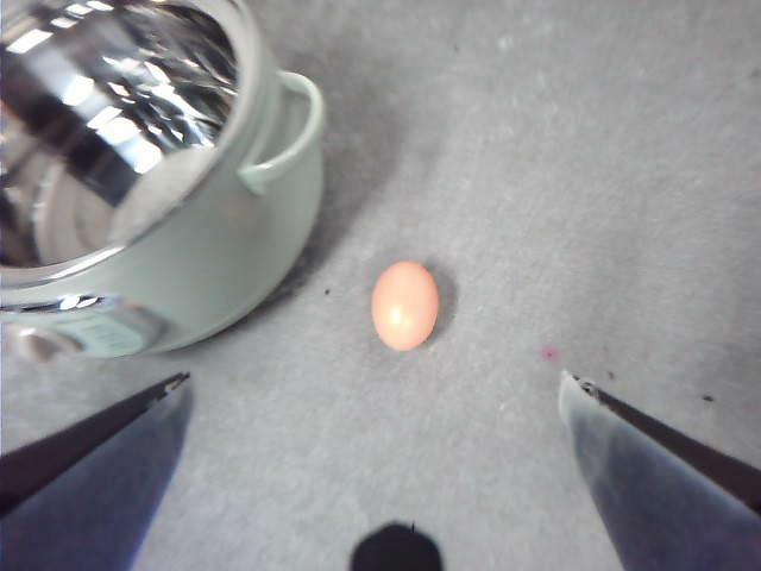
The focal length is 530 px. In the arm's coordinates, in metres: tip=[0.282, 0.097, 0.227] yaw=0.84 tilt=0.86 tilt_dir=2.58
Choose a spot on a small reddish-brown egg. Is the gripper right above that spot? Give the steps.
Small reddish-brown egg: pixel (406, 305)
Where the gripper would land: (453, 487)
Error right in the picture ≈ -0.021 m
Error up in the picture ≈ 0.100 m
Picture right, in the arm's axes = (cos(yaw), sin(yaw)) = (cos(0.84), sin(0.84)) = (0.667, 0.745)
Picture up, in the arm's axes = (-sin(yaw), cos(yaw)) = (-0.745, 0.667)
Move = error right · picture right + error up · picture up = -0.021 · (0.667, 0.745) + 0.100 · (-0.745, 0.667) = (-0.089, 0.051) m
Target = tip + move = (0.282, 0.097) + (-0.089, 0.051) = (0.193, 0.148) m
Length of the move = √((-0.089)² + 0.051²) = 0.103 m
Lined up (within 0.02 m)? 0.103 ≥ 0.02, so no
